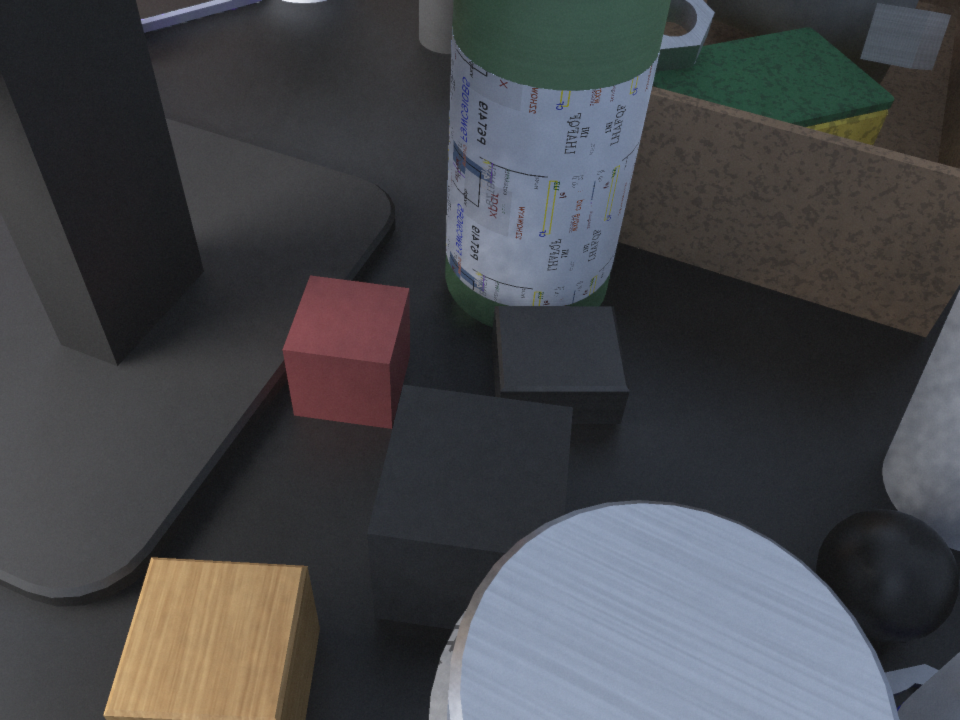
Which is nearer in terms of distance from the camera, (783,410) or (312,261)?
(783,410)

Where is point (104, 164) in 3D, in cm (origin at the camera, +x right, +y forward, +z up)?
(-11.9, 28.3, 6.2)

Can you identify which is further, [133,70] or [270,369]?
[270,369]

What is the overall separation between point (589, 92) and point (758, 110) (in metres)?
0.153

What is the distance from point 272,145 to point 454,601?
0.853 feet

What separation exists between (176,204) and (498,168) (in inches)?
4.71

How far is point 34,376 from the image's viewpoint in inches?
12.58

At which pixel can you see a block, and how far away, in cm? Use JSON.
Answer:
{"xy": [561, 359], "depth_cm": 32.2}

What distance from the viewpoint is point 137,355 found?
328mm

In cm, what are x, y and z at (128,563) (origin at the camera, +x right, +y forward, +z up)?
(-10.8, 27.4, -6.2)

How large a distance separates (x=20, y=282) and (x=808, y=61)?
36.2cm

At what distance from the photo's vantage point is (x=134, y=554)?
0.907 feet

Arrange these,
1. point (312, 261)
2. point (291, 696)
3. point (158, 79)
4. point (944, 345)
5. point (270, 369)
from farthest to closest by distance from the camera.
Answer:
1. point (158, 79)
2. point (312, 261)
3. point (270, 369)
4. point (944, 345)
5. point (291, 696)

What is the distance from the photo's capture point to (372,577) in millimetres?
257

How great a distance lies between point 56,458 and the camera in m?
0.298

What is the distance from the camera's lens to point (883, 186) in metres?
0.330

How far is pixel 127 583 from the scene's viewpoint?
0.908 ft

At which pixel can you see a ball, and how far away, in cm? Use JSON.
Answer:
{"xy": [890, 574], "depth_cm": 25.5}

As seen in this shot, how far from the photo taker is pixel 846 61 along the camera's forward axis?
0.428 meters
